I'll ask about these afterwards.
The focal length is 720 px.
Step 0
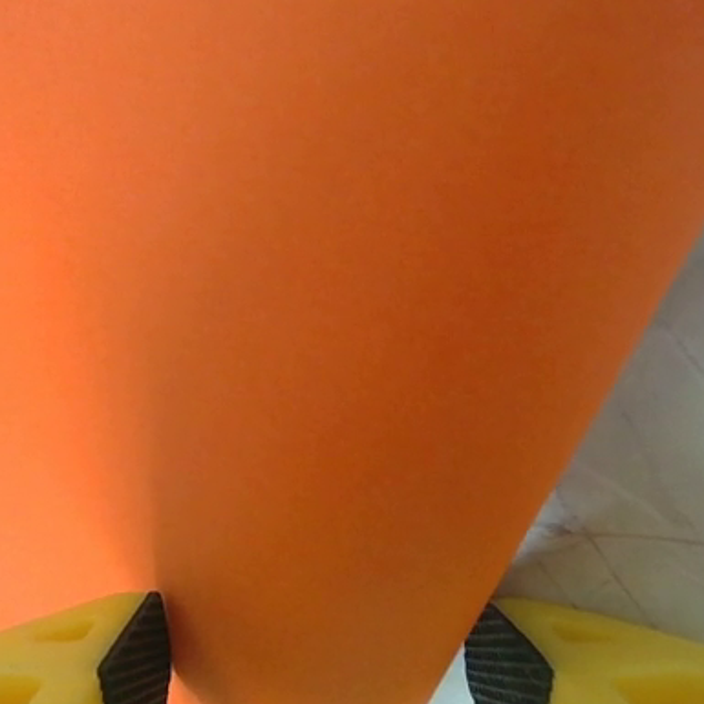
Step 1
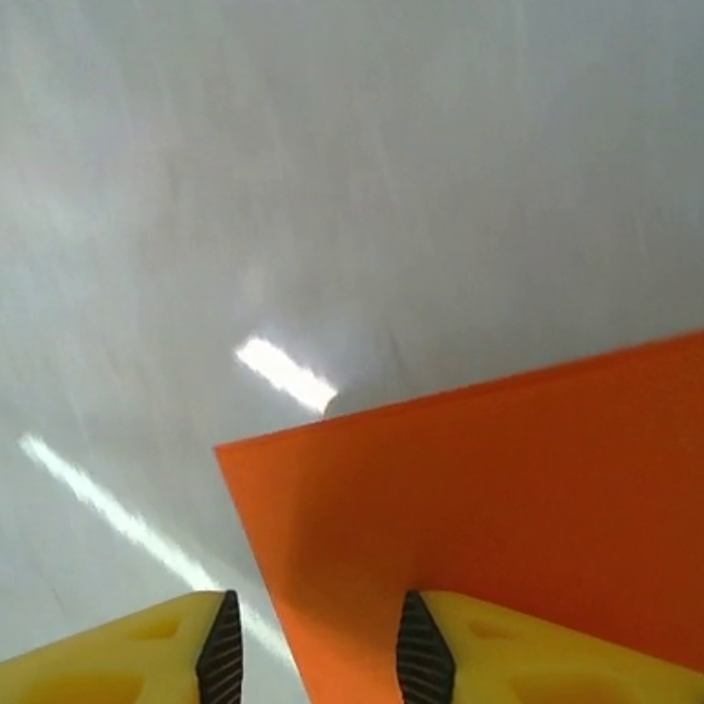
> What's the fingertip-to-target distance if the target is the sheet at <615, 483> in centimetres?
4.1 centimeters
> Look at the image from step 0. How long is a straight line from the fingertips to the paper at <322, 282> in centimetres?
4.7 centimeters
